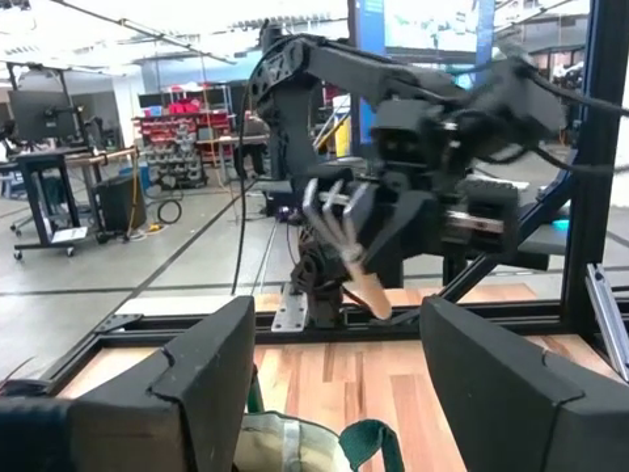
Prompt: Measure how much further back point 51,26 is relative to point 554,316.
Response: 162.5in.

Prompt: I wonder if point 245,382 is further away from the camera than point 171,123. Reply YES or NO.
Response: NO.

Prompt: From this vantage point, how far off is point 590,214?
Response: 22.3in.

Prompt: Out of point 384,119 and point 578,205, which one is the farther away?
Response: Point 578,205.

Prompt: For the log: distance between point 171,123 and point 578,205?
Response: 202.4in.

